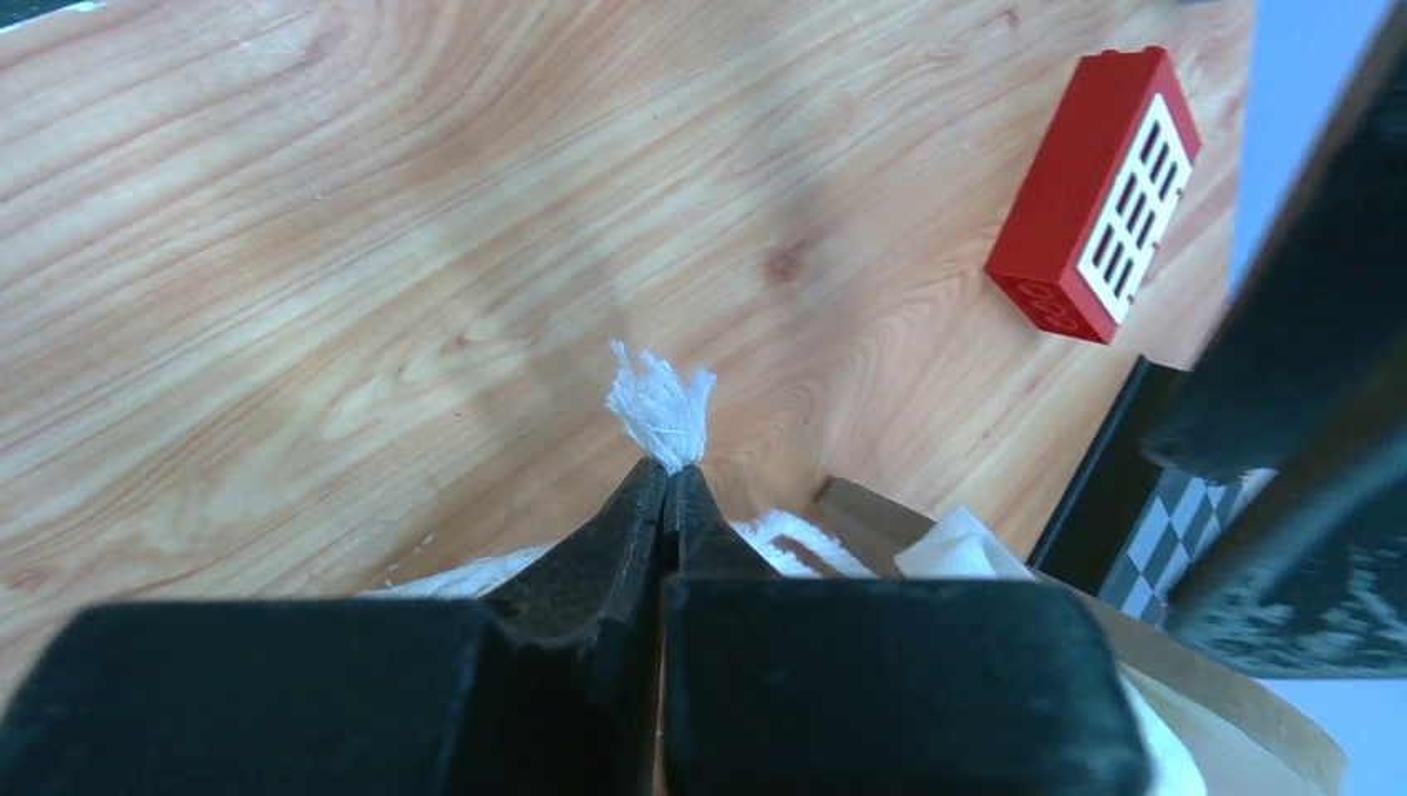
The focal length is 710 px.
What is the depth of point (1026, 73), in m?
0.265
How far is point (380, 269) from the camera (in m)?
0.147
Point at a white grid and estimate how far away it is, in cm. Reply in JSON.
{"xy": [1145, 189], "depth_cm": 27.8}
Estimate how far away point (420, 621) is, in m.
0.034
